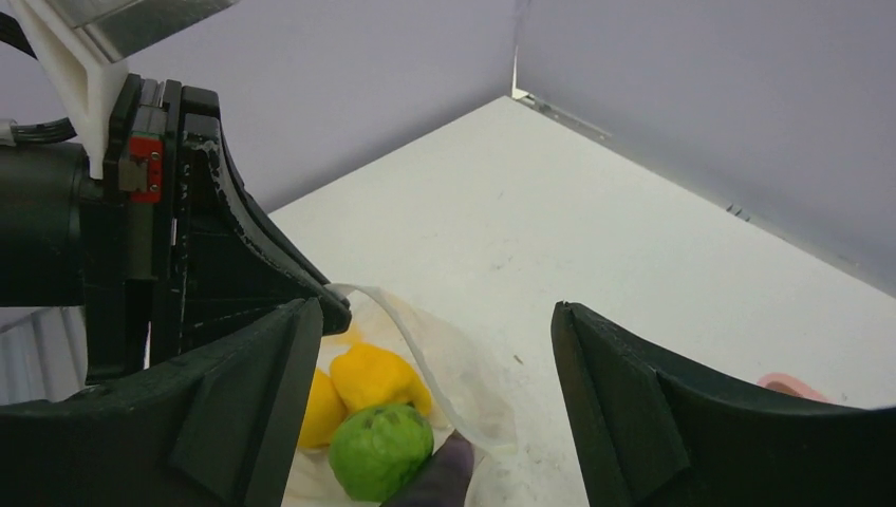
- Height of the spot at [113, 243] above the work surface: 329 mm
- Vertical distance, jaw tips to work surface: 297 mm
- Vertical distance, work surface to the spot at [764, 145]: 79 mm
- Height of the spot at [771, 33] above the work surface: 201 mm
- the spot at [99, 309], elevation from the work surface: 309 mm
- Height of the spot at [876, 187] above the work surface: 85 mm
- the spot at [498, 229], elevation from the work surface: 0 mm
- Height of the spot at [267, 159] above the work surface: 62 mm
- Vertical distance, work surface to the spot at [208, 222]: 316 mm
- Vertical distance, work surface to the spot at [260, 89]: 156 mm
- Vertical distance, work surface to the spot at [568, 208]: 0 mm
